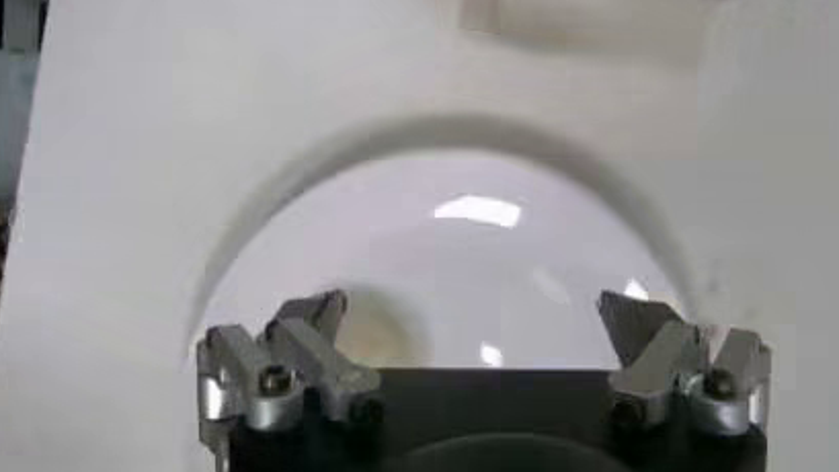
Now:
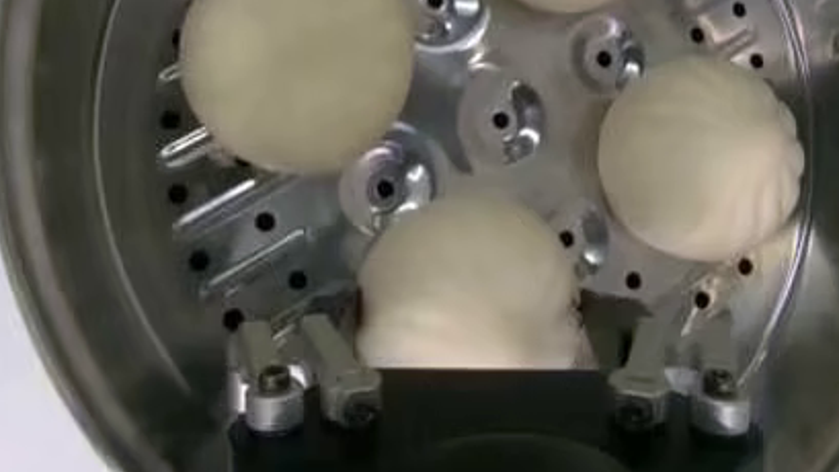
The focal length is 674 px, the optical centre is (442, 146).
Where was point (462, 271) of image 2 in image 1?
out of view
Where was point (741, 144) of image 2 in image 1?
out of view
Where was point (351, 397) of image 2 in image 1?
on the gripper
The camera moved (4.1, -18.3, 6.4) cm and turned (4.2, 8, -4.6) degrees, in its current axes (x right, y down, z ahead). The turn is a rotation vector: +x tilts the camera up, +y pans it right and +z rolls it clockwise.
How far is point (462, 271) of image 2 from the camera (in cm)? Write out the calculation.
In image 1: out of view, so can't triangulate
Depth ≈ 22.7 cm
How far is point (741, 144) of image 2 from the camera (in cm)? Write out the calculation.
In image 1: out of view, so can't triangulate
Depth ≈ 22.2 cm
